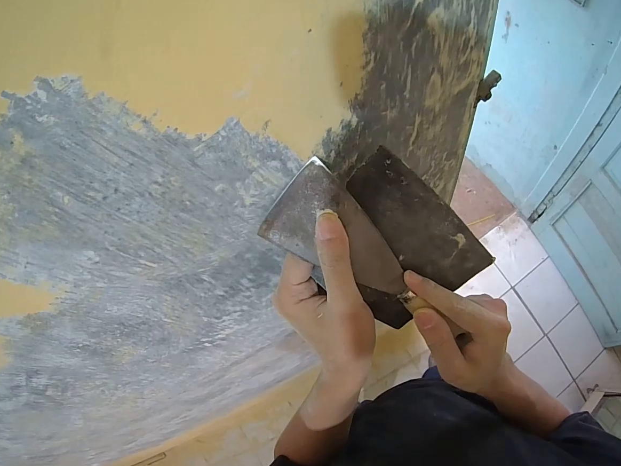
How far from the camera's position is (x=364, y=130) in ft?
0.747

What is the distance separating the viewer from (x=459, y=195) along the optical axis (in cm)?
181.7

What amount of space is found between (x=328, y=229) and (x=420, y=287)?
0.275ft

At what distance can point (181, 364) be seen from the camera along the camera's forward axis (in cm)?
42.3

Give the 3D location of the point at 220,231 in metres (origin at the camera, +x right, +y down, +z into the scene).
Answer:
(-0.067, -0.001, 0.238)

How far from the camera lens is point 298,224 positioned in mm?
242

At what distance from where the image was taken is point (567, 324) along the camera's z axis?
1209mm

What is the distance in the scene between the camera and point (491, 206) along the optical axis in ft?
5.971

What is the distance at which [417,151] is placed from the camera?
0.288m

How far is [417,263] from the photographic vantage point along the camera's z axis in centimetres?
25.3

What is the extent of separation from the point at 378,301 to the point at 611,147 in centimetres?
110.2

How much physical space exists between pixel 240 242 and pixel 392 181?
0.129m

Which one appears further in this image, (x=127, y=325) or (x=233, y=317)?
(x=233, y=317)

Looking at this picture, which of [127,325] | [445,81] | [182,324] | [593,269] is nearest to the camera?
[445,81]

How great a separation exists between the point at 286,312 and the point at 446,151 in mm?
226

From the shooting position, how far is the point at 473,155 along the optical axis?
6.071ft

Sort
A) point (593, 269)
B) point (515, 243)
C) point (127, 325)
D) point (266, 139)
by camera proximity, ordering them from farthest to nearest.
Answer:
point (515, 243)
point (593, 269)
point (127, 325)
point (266, 139)

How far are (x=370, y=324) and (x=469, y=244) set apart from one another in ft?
0.342

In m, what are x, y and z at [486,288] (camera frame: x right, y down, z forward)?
(0.825, 0.258, 1.375)

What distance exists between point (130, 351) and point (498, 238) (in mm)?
1641

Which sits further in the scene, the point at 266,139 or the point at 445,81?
the point at 445,81

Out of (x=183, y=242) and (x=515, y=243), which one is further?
(x=515, y=243)

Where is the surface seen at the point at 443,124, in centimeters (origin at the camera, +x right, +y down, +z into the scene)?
(11.8, -10.0, 26.9)
